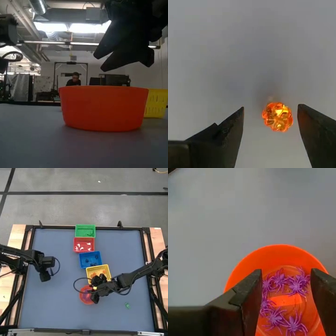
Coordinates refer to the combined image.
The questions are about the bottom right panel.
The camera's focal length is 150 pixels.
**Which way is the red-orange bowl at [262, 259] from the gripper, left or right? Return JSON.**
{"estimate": "left"}

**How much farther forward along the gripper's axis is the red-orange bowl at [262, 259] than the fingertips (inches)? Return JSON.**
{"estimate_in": 3.0}

